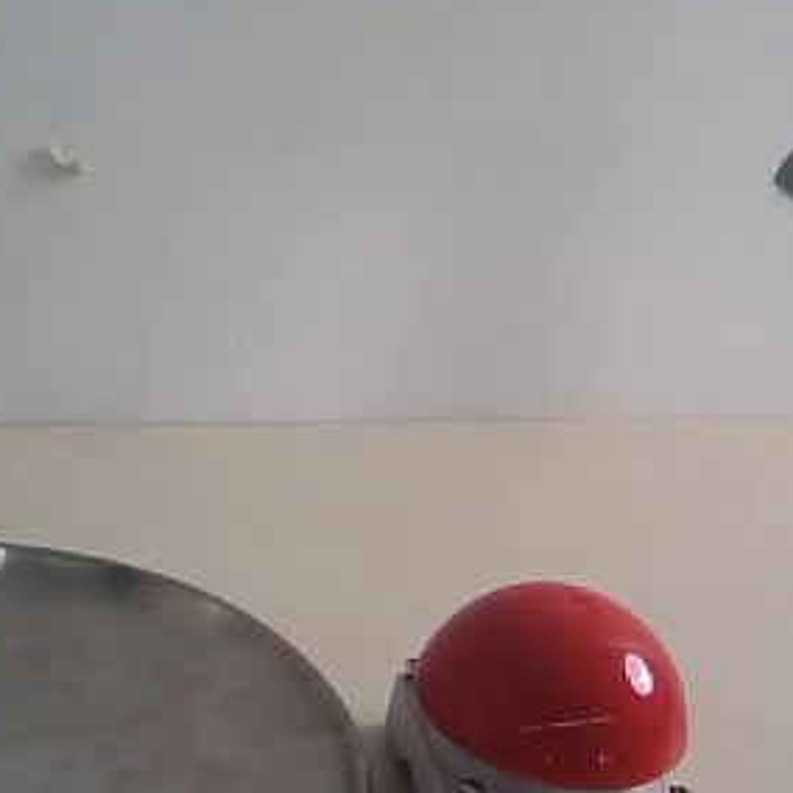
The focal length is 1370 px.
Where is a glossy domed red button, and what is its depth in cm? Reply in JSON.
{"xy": [548, 682], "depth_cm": 43.8}
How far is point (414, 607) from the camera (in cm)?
57.1
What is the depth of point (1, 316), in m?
0.620
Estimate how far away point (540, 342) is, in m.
0.742
